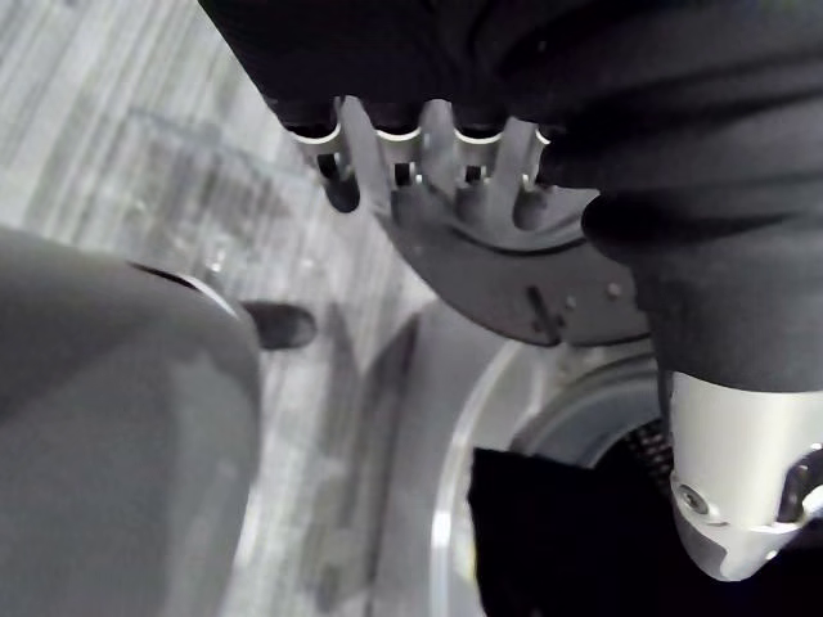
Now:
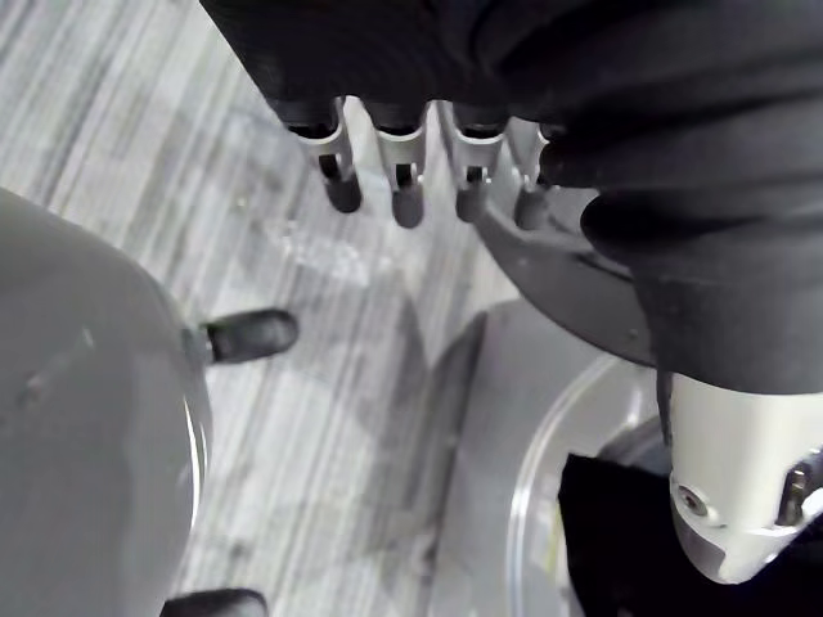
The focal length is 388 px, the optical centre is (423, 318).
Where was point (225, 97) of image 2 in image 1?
[123, 100]
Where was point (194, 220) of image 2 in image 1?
[87, 226]
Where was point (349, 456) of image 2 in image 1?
[272, 474]
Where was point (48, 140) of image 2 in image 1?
out of view
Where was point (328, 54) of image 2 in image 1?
on the gripper
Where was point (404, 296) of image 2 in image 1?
[329, 299]
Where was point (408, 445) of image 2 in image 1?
[340, 457]
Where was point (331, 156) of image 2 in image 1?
on the gripper
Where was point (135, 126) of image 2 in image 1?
[23, 132]
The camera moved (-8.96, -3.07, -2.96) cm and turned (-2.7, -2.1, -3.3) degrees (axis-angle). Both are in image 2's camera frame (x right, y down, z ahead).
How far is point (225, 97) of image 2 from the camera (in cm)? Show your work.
Match in image 1: (123, 100)
Lens distortion: small
With the camera's turn undone = (123, 100) rotated by (2.7, 2.1, 3.3) degrees = (150, 65)
Parallax in x = 150 − 225 = -75 px
Pixels from centre = 150 − 423 = -273 px
Depth = (focal length × move right − pixels from centre × move ahead) / parallax = (388 × (-8.96) − (-273) × (-2.96)) / (-75) = (-3476.48 − 808.08) / (-75) = -4284.56 / (-75) = 57.1 cm
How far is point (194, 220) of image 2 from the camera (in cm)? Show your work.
Match in image 1: (87, 226)
Lens distortion: small
With the camera's turn undone = (87, 226) rotated by (2.7, 2.1, 3.3) degrees = (113, 191)
Parallax in x = 113 − 194 = -81 px
Pixels from centre = 113 − 423 = -310 px
Depth = (focal length × move right − pixels from centre × move ahead) / parallax = (388 × (-8.96) − (-310) × (-2.96)) / (-81) = (-3476.48 − 917.6) / (-81) = -4394.08 / (-81) = 54.2 cm
